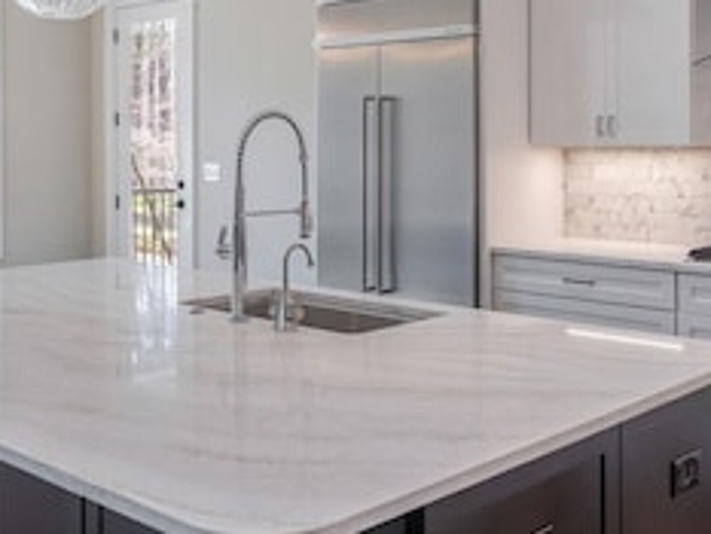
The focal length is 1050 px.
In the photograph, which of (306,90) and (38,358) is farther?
(306,90)

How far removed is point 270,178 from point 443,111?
6.68ft

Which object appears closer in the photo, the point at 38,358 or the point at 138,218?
the point at 38,358

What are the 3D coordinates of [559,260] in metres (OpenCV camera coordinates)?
(0.83, -0.03, 4.28)

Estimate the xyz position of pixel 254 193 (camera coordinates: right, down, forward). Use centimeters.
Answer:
(-62, -46, 643)

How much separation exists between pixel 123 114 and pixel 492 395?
5838 mm

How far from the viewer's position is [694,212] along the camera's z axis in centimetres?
451

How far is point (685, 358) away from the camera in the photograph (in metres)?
2.33

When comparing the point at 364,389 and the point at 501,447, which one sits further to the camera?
the point at 364,389

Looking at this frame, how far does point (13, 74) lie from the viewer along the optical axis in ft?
23.5

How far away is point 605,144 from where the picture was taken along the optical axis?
440 cm

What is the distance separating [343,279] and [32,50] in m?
3.51

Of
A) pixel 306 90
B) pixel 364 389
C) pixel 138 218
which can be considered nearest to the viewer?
pixel 364 389

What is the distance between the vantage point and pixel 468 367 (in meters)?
2.26

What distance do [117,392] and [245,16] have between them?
4.55 metres

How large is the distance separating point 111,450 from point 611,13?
324cm

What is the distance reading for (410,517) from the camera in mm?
1657

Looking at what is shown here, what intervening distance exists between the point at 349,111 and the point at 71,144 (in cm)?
338

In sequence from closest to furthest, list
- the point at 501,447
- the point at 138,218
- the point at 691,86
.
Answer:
the point at 501,447
the point at 691,86
the point at 138,218

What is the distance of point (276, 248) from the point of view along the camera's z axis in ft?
20.7

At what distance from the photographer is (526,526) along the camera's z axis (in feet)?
6.11

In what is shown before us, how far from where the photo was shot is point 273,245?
6.31 meters

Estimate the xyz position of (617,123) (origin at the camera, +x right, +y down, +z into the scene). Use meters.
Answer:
(1.09, -0.60, 4.34)
